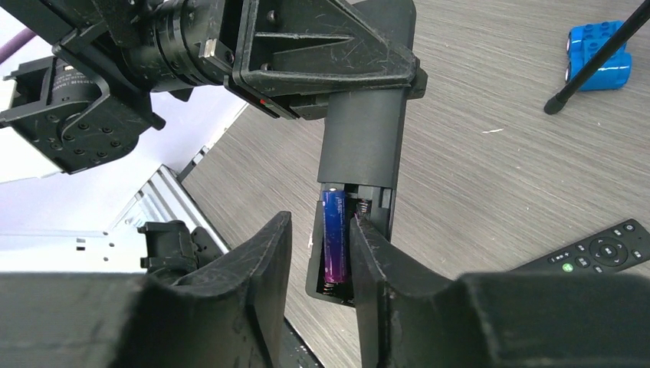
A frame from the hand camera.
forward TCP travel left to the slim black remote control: 7.6 centimetres
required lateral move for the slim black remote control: right
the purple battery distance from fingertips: 1.8 centimetres
